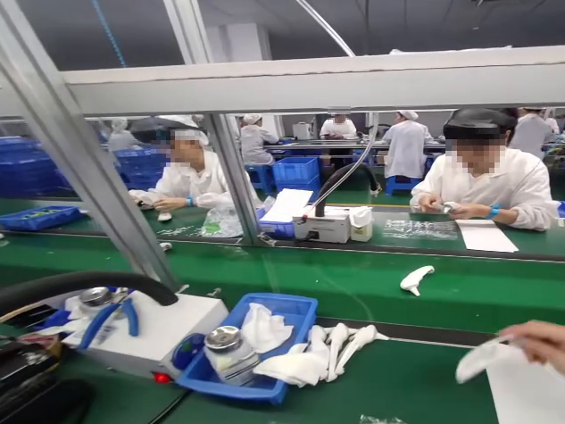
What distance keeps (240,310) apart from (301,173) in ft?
10.403

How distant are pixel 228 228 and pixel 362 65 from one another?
0.818 metres

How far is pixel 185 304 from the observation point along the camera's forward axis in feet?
1.500

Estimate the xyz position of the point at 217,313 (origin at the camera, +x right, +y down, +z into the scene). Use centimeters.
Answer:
(-10.0, 21.4, 44.8)

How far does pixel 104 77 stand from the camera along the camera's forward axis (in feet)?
1.317

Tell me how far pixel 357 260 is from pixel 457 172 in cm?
56.5

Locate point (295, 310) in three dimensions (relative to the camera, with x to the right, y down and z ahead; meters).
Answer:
(0.024, 0.244, 0.500)

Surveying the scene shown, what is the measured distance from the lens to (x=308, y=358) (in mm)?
354

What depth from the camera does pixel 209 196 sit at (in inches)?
48.54

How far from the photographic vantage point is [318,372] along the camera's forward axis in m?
0.345

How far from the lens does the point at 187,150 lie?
4.595ft

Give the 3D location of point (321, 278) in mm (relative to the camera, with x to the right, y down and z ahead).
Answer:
(134, 302, 921)

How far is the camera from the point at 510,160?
31.21 inches

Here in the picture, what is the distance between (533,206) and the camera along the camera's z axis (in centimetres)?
73.2

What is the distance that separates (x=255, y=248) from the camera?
89.8 cm
